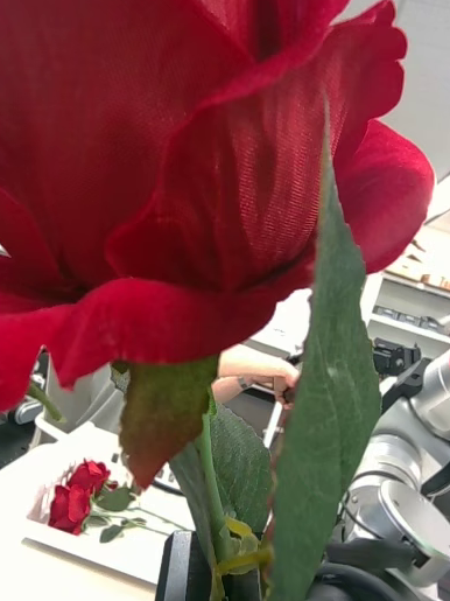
**Question:** What distance separates pixel (440, 35) from the camera? Round it.
**Answer:** 276 cm

**Question:** Would you say pixel (0, 559) lies more than 100 cm from where the camera is?
**Answer:** No

**Question:** How far into the scene is pixel (46, 589), counting from the camera? Round it.
**Answer:** 61 cm

**Question:** in the picture how much farther away pixel (427, 313) is than pixel (67, 441)
Round it.
**Answer:** 459 cm

**Question:** Quick one: depth of pixel (53, 493)? Round it.
**Answer:** 79 cm

**Question:** At what distance from the camera does pixel (429, 13) appear? Round it.
**Answer:** 262 cm

**Question:** How far from pixel (427, 313) is pixel (429, 13)? Round it.
**Answer:** 354 cm

**Question:** I'd like to know the distance between pixel (67, 441) and pixel (46, 589). Round it.
**Answer:** 26 cm

